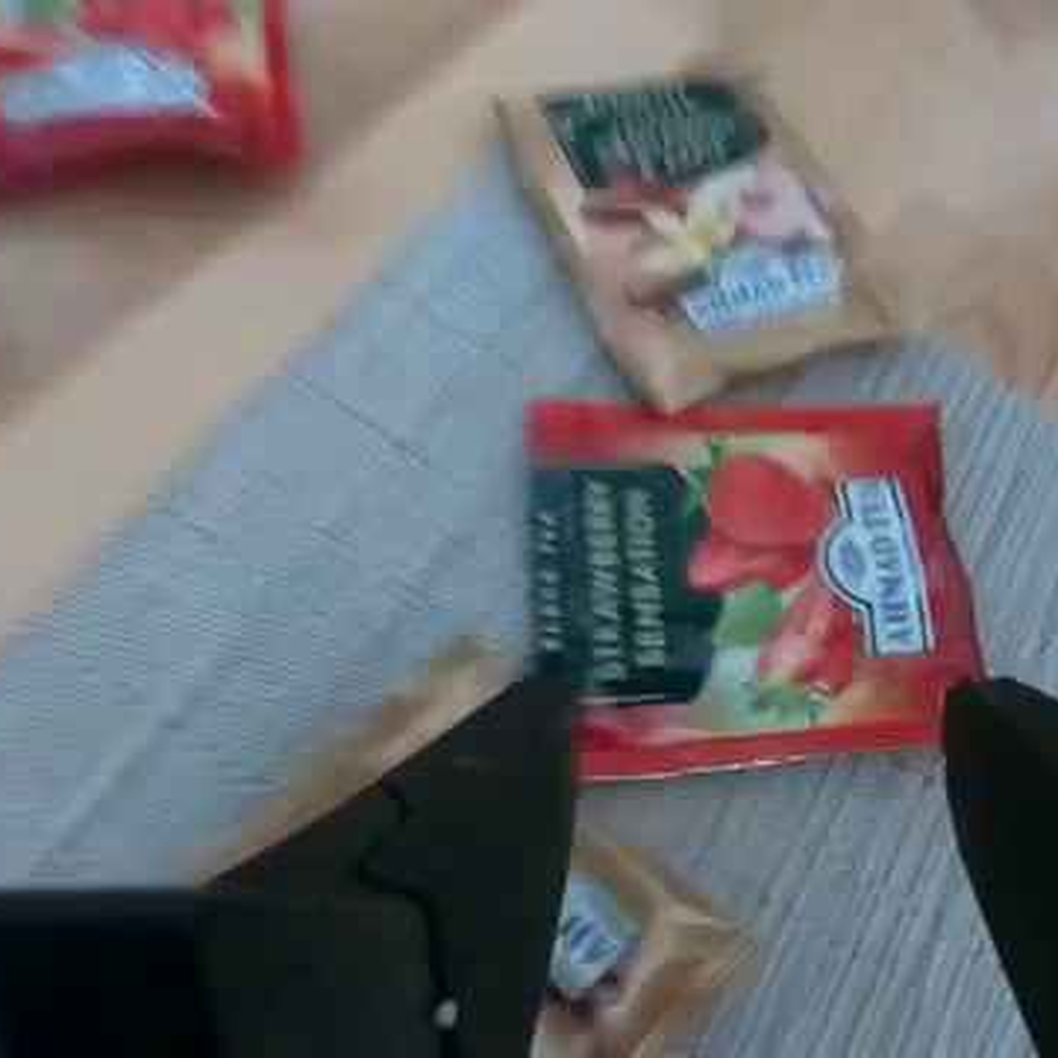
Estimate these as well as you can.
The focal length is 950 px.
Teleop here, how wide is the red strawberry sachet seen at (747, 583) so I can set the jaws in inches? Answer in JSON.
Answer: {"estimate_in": 2.9}
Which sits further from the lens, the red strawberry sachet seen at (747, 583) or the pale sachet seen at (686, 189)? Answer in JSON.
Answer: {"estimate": "pale sachet"}
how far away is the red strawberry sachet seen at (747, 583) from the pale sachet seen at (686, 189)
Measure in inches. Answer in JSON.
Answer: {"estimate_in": 3.4}
